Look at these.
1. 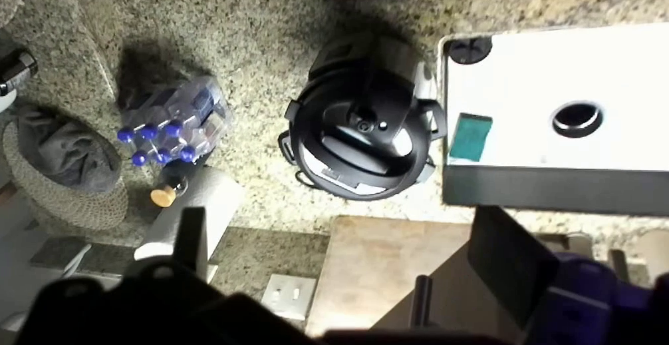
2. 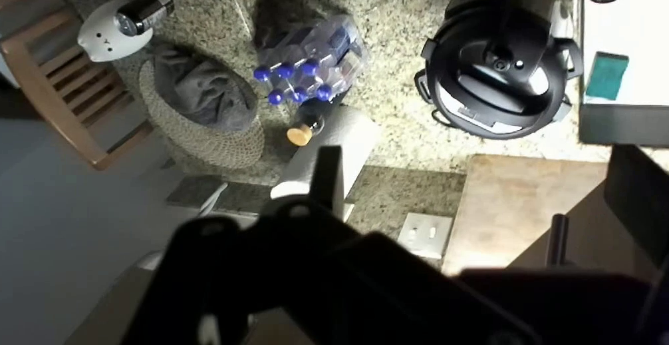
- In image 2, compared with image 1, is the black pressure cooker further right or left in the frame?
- Right
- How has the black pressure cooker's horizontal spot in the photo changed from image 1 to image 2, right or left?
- Right
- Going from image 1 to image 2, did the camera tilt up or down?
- Down
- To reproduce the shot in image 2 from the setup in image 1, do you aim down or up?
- Down
